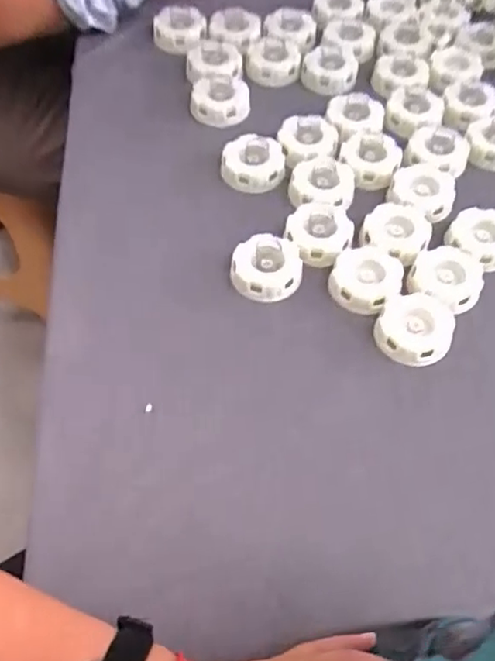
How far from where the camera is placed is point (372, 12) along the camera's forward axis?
81.0cm

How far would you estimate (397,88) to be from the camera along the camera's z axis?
0.721 meters

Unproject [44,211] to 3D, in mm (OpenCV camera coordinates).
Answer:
(-319, -180, 1003)

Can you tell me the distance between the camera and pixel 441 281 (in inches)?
22.04

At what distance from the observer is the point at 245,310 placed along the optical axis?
0.550m

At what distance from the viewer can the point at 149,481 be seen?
1.505 feet

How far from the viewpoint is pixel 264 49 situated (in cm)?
76.6

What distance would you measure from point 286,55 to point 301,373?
0.412 meters

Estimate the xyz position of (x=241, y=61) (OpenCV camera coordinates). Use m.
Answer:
(-0.007, -0.299, 0.754)

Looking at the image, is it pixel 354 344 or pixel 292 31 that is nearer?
pixel 354 344

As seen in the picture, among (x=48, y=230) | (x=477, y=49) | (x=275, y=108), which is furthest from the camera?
(x=48, y=230)

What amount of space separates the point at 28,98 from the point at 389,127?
0.470 metres

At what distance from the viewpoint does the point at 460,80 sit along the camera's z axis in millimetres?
739

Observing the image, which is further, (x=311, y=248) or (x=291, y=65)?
(x=291, y=65)

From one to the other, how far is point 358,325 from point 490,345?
114 mm

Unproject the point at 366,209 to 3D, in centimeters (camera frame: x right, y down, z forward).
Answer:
(11.5, -11.3, 61.7)

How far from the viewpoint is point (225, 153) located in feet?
2.100

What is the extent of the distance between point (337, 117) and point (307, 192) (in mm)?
117

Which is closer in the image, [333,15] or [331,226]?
[331,226]

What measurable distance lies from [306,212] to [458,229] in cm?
14.4

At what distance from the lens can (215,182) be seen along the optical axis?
663 mm

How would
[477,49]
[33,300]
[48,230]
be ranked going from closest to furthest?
[477,49], [48,230], [33,300]

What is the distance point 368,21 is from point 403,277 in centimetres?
40.2
